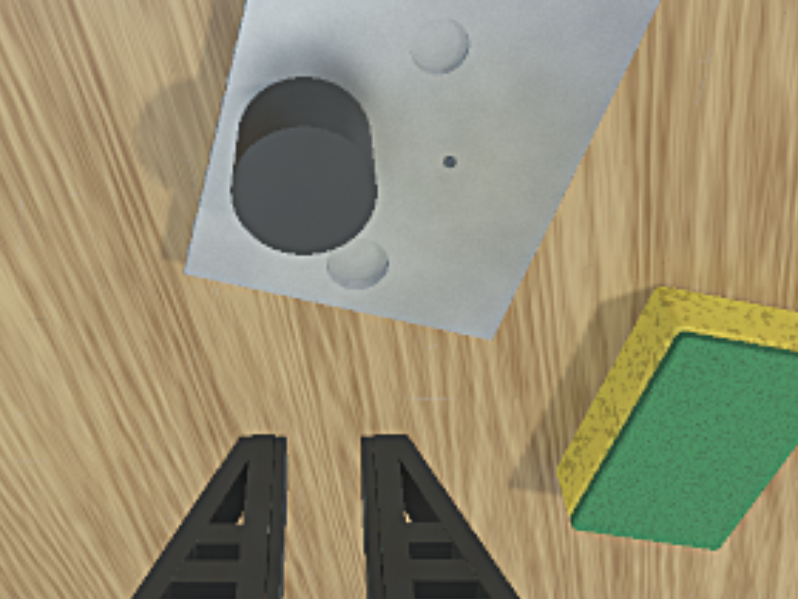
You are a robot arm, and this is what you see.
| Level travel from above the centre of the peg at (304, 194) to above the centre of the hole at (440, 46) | 2.1 inches |
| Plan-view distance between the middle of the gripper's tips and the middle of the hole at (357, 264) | 3.8 inches |
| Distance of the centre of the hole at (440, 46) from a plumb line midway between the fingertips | 1.6 inches |
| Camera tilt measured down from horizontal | 53° |
